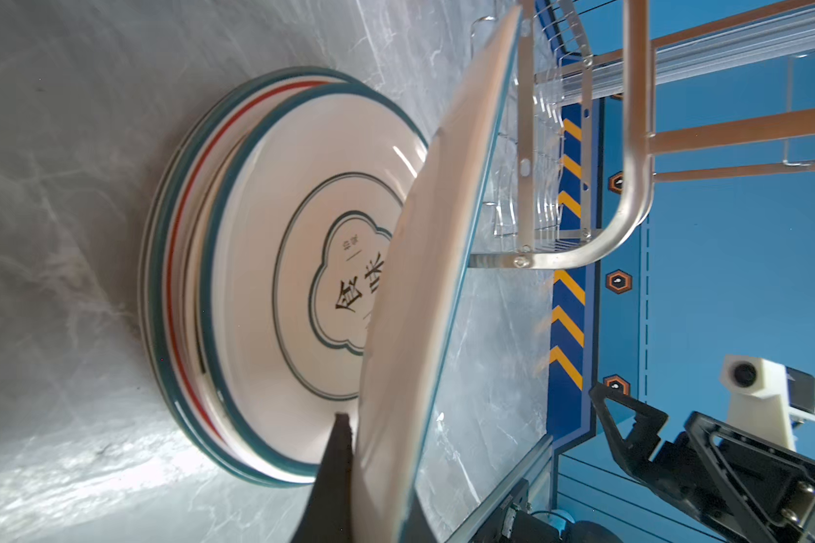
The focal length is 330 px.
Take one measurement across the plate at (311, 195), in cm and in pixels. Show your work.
Actual span ≈ 14.9 cm
Edges: (248, 445), (344, 83)
Span in pixels = √((344 - 248)² + (445 - 83)²) = 375 px
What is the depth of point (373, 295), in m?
0.20
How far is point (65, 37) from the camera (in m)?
0.11
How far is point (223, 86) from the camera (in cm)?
15.6
